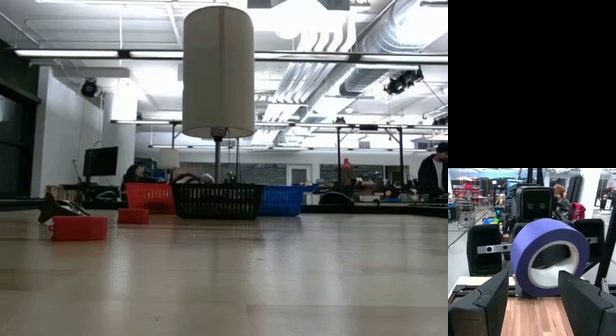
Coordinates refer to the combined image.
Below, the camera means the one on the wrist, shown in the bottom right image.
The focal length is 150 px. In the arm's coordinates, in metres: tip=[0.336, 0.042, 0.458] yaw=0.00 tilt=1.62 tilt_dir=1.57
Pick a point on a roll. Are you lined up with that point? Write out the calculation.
Roll: at (550, 254)
Where the gripper would land, going straight down: (535, 279)
Gap right in the image ≈ 0.017 m
Gap up in the image ≈ 0.034 m
Image right, in the arm's axes = (cos(yaw), sin(yaw)) = (cos(0.00), sin(0.00)) = (1.000, 0.000)
Image up, in the arm's axes = (-sin(yaw), cos(yaw)) = (0.000, 1.000)
Move = gap right × image right + gap up × image up = 0.017 × (1.000, 0.000) + 0.034 × (0.000, 1.000) = (0.017, 0.034) m
Target = tip + move = (0.336, 0.042) + (0.017, 0.034) = (0.353, 0.076) m
Distance to move = √(0.017² + 0.034²) = 0.038 m
Lined up (within 0.02 m)? 0.038 ≥ 0.02, so no
